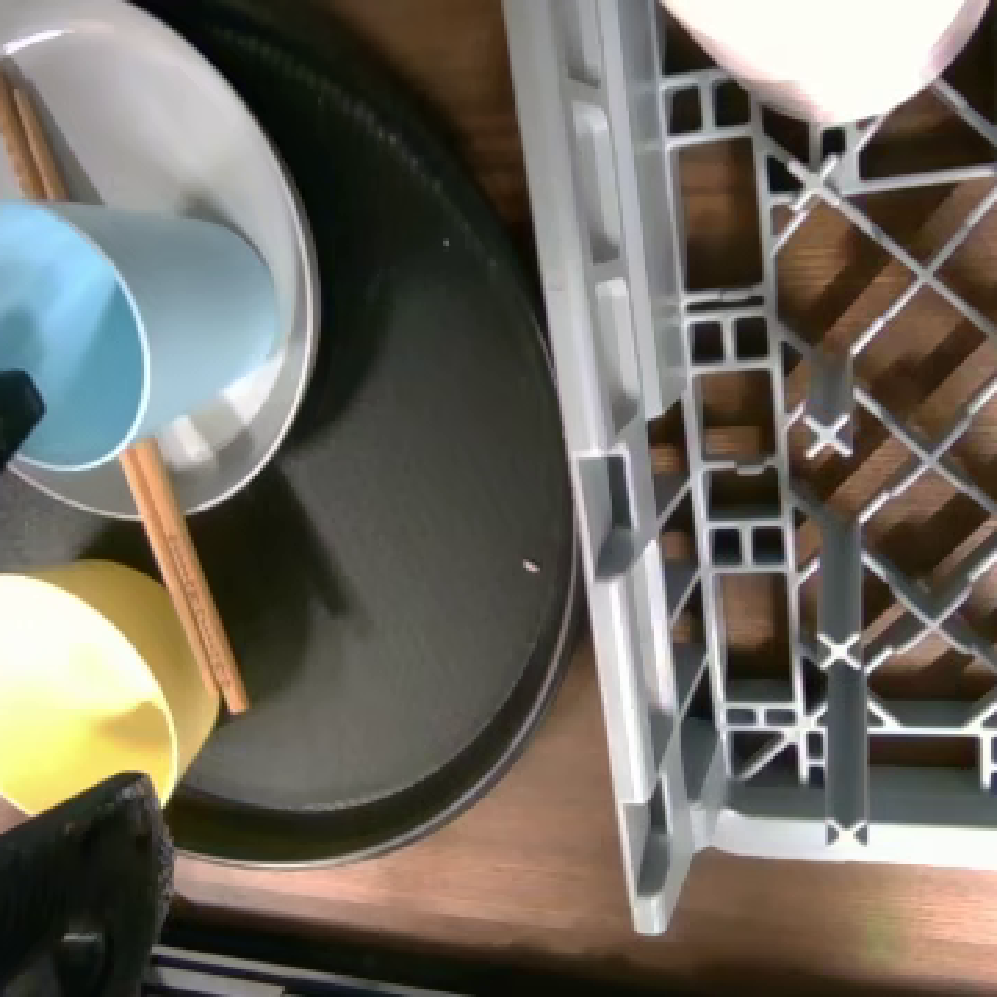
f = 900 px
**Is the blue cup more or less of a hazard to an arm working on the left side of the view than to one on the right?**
More.

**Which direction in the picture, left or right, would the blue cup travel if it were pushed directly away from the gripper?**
Left.

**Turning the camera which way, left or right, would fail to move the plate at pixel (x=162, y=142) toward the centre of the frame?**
Right.

